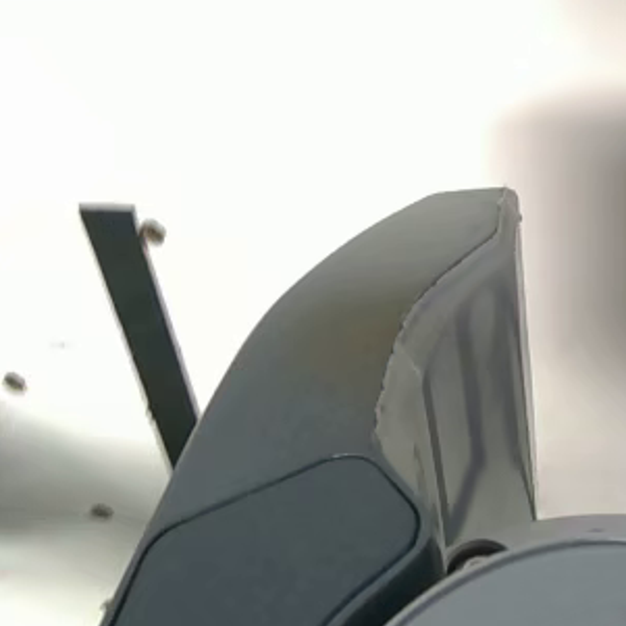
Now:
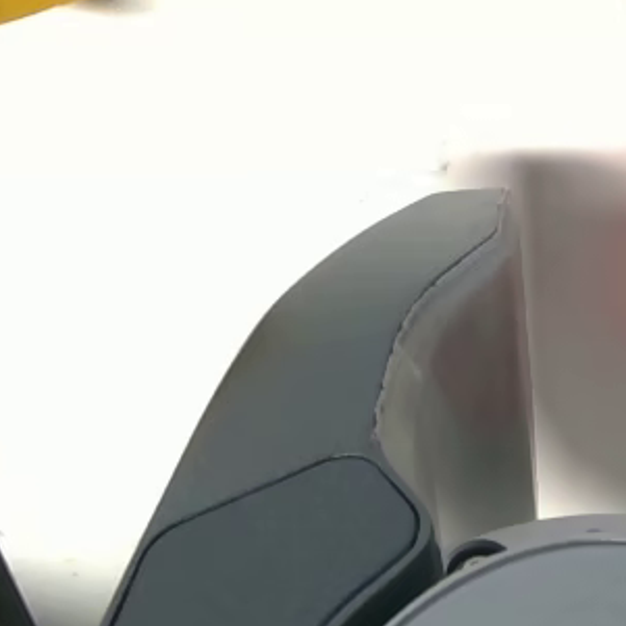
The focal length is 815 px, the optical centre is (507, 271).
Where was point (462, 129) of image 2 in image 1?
out of view
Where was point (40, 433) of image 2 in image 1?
[243, 225]
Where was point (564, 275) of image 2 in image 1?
out of view
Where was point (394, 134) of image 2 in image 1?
out of view
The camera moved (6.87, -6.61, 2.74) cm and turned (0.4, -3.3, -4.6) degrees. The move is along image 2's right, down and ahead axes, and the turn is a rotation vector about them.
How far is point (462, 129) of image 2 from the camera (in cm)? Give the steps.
Same point in image 1: out of view, so can't triangulate
Depth ≈ 15.9 cm
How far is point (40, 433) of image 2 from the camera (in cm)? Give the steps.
Same point in image 1: (243, 225)
Lens distortion: small
Without the rotation = (243, 225) rotated by (-0.4, 3.3, 4.6) degrees = (298, 213)
Shift in x = 298 − 40 = 258 px
Pixels from centre = 298 − 507 = -209 px
Depth = (focal length × move right − pixels from centre × move ahead) ÷ shift = (815 × 6.87 − (-209) × 2.74) ÷ 258 = (5599.05 − (-572.66)) ÷ 258 = 6171.71 ÷ 258 = 23.9 cm
